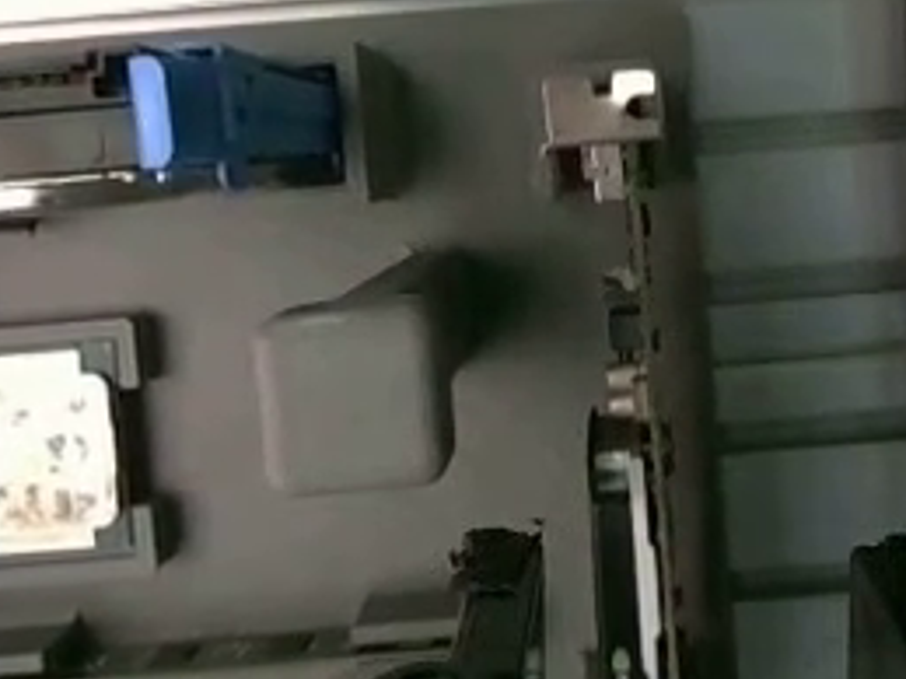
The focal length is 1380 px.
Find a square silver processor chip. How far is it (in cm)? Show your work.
Pixel: (22, 425)
Opposite edges: (20, 355), (36, 554)
Size in the image = √((36 − 20)² + (554 − 355)²) = 200 px
Actual size ≈ 5.0 cm
Depth = focal length × actual size ÷ size in the image = 1380 × 5.0 ÷ 200 = 34.5 cm
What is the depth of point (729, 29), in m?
0.360
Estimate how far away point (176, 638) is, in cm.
35.5
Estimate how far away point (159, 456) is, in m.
0.353
